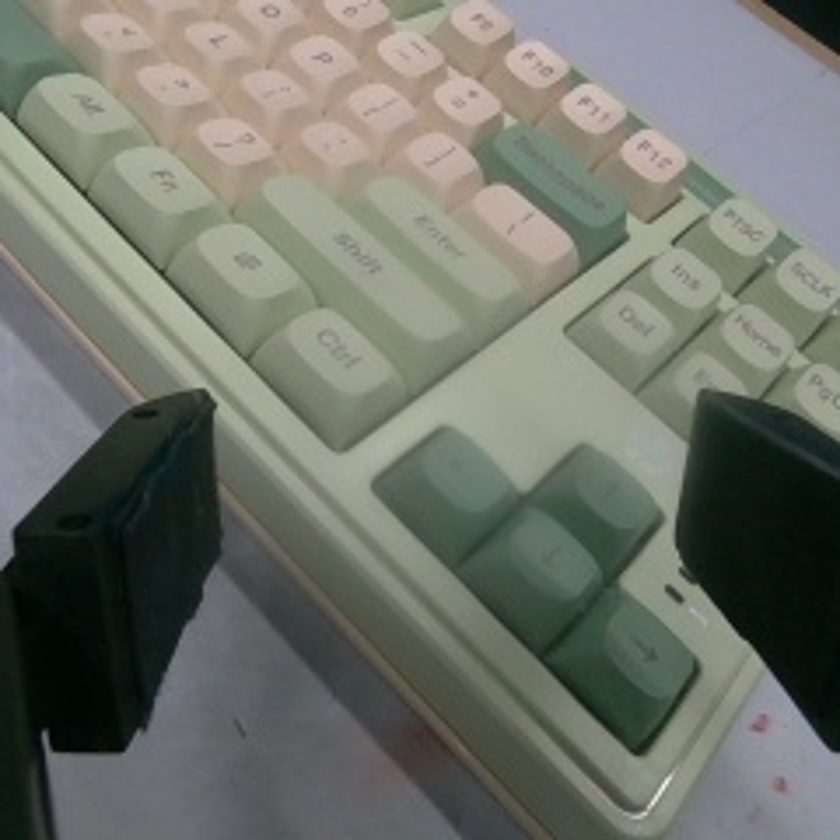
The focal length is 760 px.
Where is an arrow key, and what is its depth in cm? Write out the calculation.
Location: (544, 561)
Edges: (497, 537), (576, 617)
Span in the image = √((576 - 497)² + (617 - 537)²) = 112 px
Actual span ≈ 1.7 cm
Distance = focal length × actual span / span in the image = 760 × 1.7 / 112 = 11.5 cm
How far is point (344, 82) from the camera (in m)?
0.17
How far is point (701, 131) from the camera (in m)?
0.28
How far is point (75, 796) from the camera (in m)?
0.11
